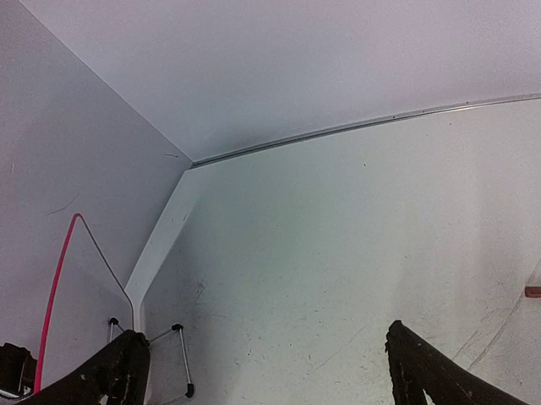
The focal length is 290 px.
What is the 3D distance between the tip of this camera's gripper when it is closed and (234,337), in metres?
0.387

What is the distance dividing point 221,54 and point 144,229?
56.8 cm

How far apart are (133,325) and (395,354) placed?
0.695 meters

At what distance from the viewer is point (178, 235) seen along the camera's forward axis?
73.7 centimetres

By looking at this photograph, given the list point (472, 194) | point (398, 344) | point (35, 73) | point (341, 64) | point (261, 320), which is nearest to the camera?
point (398, 344)

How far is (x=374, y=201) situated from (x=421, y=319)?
20.0cm

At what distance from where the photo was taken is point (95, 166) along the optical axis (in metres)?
0.741

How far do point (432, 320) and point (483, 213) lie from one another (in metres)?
0.154

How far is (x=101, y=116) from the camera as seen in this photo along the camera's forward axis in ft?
2.478

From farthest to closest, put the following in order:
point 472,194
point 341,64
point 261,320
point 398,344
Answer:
1. point 341,64
2. point 261,320
3. point 472,194
4. point 398,344

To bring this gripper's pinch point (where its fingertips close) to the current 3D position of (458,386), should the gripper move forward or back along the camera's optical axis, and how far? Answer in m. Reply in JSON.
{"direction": "back", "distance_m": 0.041}

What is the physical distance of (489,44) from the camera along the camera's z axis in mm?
317

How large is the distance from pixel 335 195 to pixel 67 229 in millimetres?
689

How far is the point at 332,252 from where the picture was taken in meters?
0.425

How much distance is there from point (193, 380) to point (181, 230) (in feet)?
1.323

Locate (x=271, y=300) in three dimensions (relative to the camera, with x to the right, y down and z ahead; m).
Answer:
(0.011, 0.153, 0.441)

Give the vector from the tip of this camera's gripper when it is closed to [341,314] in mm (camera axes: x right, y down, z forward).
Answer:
(100, 95, 263)

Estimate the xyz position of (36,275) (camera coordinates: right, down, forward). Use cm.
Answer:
(-60.1, 18.9, 59.0)

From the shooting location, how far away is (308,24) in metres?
0.432

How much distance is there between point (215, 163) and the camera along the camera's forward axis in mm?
851

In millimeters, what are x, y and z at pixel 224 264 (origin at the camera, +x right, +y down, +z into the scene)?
(-79, 120, 562)

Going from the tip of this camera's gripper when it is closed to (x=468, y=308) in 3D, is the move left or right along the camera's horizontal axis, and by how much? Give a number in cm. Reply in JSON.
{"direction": "right", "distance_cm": 22.8}

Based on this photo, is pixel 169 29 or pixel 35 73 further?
pixel 35 73

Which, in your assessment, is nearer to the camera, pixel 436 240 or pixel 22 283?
pixel 436 240

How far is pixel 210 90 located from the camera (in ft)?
2.176

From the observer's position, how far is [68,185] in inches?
26.77

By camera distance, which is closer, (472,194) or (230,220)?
(472,194)
